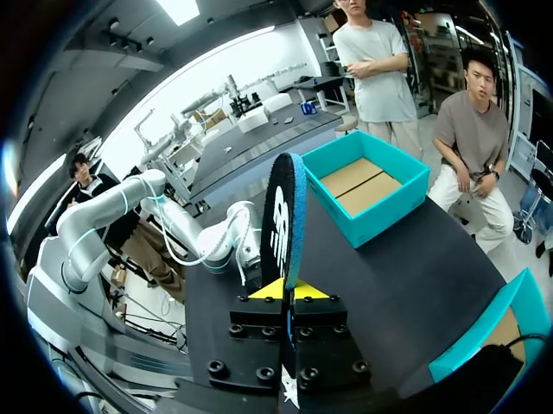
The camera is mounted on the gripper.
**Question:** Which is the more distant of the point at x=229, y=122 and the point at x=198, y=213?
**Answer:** The point at x=229, y=122.

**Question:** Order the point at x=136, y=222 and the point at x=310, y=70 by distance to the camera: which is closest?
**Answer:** The point at x=136, y=222.

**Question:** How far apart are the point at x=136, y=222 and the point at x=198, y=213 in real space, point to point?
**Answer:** Roughly 0.78 m.

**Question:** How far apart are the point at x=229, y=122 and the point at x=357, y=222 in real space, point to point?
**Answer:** Roughly 4.21 m.

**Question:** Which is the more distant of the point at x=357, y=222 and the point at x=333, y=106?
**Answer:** The point at x=333, y=106.

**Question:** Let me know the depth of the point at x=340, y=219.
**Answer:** Roughly 0.49 m.

